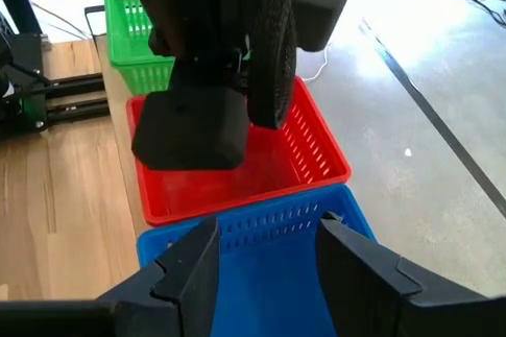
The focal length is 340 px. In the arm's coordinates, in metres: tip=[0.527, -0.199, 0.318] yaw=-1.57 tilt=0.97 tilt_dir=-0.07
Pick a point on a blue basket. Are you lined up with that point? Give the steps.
Blue basket: pixel (271, 320)
Spot straight below the gripper: (230, 329)
Gap right in the picture ≈ 0.031 m
Gap up in the picture ≈ 0.006 m
Picture right, in the arm's axes = (cos(yaw), sin(yaw)) = (cos(-1.57), sin(-1.57)) = (0.001, -1.000)
Picture up, in the arm's axes = (-sin(yaw), cos(yaw)) = (1.000, 0.001)
Move = gap right × picture right + gap up × picture up = 0.031 × (0.001, -1.000) + 0.006 × (1.000, 0.001) = (0.006, -0.031) m
Target = tip + move = (0.527, -0.199) + (0.006, -0.031) = (0.533, -0.230) m
Length of the move = √(0.006² + (-0.031)²) = 0.032 m
Lined up (within 0.02 m)? 0.032 ≥ 0.02, so no
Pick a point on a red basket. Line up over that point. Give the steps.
Red basket: pixel (295, 162)
Spot straight below the gripper: (230, 329)
Gap right in the picture ≈ 0.061 m
Gap up in the picture ≈ 0.153 m
Picture right, in the arm's axes = (cos(yaw), sin(yaw)) = (cos(-1.57), sin(-1.57)) = (0.001, -1.000)
Picture up, in the arm's axes = (-sin(yaw), cos(yaw)) = (1.000, 0.001)
Move = gap right × picture right + gap up × picture up = 0.061 × (0.001, -1.000) + 0.153 × (1.000, 0.001) = (0.153, -0.061) m
Target = tip + move = (0.527, -0.199) + (0.153, -0.061) = (0.680, -0.260) m
Length of the move = √(0.153² + (-0.061)²) = 0.165 m
Lined up before the move (within 0.02 m)? 0.165 ≥ 0.02, so no
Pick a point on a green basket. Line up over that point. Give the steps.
Green basket: pixel (144, 68)
Spot straight below the gripper: (230, 329)
Gap right in the picture ≈ -0.094 m
Gap up in the picture ≈ 0.229 m
Picture right, in the arm's axes = (cos(yaw), sin(yaw)) = (cos(-1.57), sin(-1.57)) = (0.001, -1.000)
Picture up, in the arm's axes = (-sin(yaw), cos(yaw)) = (1.000, 0.001)
Move = gap right × picture right + gap up × picture up = -0.094 × (0.001, -1.000) + 0.229 × (1.000, 0.001) = (0.229, 0.094) m
Target = tip + move = (0.527, -0.199) + (0.229, 0.094) = (0.756, -0.105) m
Length of the move = √(0.229² + 0.094²) = 0.248 m
Lined up before the move (within 0.02 m)? 0.248 ≥ 0.02, so no
